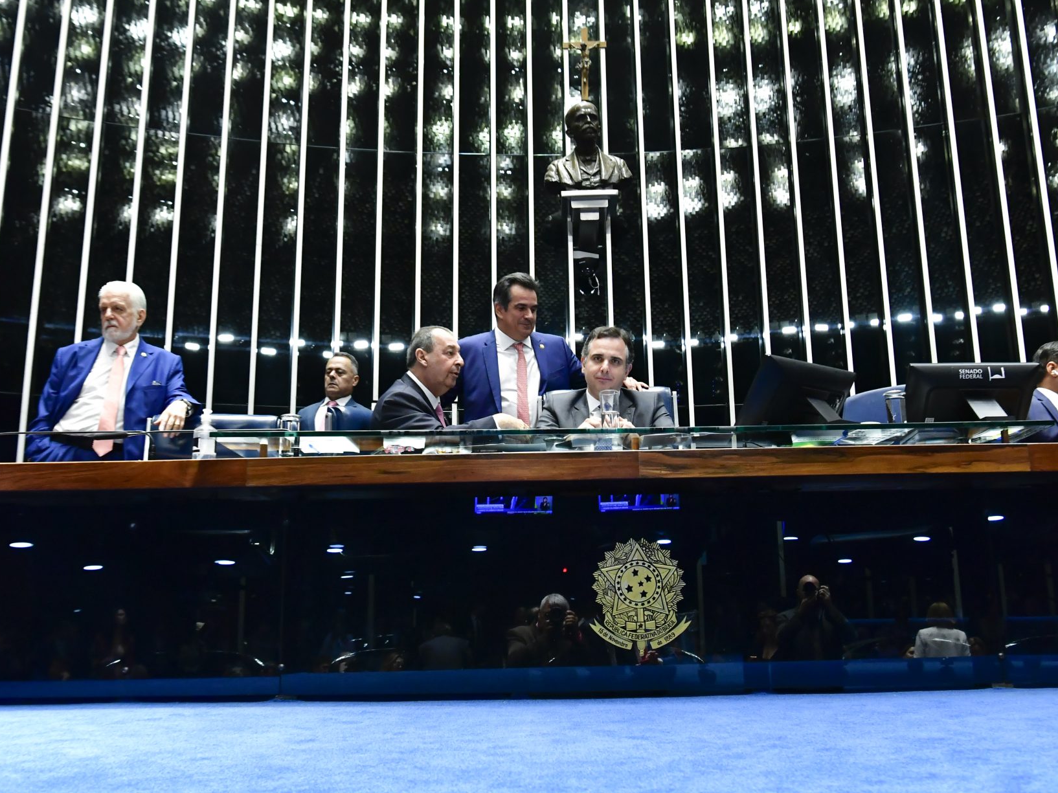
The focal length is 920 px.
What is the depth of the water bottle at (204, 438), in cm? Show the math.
Opposite edges: (205, 411), (206, 459)
True span ≈ 11.8 cm
Apparent span = sqrt((206 - 205)^2 + (459 - 411)^2) = 48 px
Depth = focal length * true span / apparent span = 920 * 11.8 / 48 = 226.2 cm
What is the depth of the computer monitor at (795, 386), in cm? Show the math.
Opposite edges: (747, 393), (850, 393)
True span ≈ 26.7 cm
Apparent span = 850 - 747 = 103 px
Depth = focal length * true span / apparent span = 920 * 26.7 / 103 = 238.5 cm
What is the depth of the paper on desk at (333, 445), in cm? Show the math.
Opposite edges: (299, 447), (358, 447)
True span ≈ 14.3 cm
Apparent span = 358 - 299 = 59 px
Depth = focal length * true span / apparent span = 920 * 14.3 / 59 = 223.0 cm
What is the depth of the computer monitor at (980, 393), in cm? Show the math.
Opposite edges: (904, 390), (1035, 388)
True span ≈ 33.9 cm
Apparent span = sqrt((1035 - 904)^2 + (390 - 388)^2) = 131 px
Depth = focal length * true span / apparent span = 920 * 33.9 / 131 = 238.1 cm
